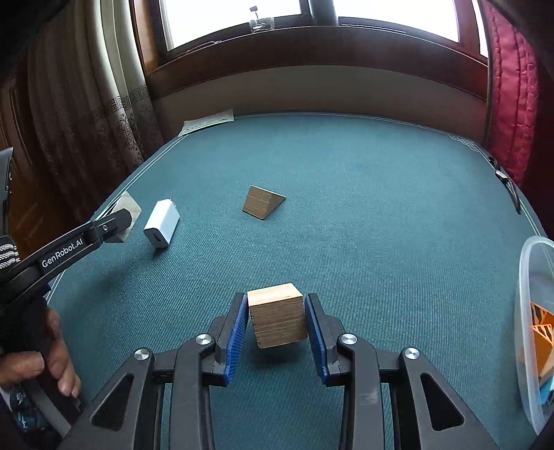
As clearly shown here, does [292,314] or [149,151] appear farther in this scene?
[149,151]

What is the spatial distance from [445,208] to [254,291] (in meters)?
0.222

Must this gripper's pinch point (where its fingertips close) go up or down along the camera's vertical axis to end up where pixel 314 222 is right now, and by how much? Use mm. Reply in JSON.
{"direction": "up", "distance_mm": 56}

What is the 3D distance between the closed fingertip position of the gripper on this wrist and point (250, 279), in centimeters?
4.1

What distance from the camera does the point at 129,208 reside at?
0.546 feet

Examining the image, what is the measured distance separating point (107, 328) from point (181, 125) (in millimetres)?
678

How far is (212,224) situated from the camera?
0.210 m

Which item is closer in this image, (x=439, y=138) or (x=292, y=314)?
(x=292, y=314)

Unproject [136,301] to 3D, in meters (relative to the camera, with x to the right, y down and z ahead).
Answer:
(-0.130, 0.054, 0.159)

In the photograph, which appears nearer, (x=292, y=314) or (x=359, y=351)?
(x=359, y=351)

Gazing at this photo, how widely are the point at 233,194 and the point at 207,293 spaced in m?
0.127

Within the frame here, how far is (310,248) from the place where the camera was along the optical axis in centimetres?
17.5

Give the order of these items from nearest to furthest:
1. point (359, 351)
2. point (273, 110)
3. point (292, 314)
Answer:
point (359, 351) → point (292, 314) → point (273, 110)

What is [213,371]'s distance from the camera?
6.2cm

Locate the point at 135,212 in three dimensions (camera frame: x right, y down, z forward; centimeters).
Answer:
(-14.0, -3.0, 17.4)

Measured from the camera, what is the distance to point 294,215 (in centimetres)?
20.4

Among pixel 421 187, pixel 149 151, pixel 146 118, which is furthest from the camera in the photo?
pixel 149 151

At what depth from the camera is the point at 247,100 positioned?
0.492m

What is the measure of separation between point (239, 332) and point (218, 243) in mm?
116

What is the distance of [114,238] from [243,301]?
15.0 centimetres

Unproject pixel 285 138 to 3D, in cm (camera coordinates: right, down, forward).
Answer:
(1.2, -17.8, 33.2)

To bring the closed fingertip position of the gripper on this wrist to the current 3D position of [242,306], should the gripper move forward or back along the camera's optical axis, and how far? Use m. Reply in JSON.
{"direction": "back", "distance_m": 0.026}

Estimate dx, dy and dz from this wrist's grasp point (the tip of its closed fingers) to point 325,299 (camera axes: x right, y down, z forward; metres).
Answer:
(0.032, 0.004, 0.015)

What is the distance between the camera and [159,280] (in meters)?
0.172

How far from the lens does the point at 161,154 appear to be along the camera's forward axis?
1.270 feet

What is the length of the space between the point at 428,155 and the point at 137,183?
0.506 m

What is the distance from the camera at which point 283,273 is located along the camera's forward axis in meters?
0.163
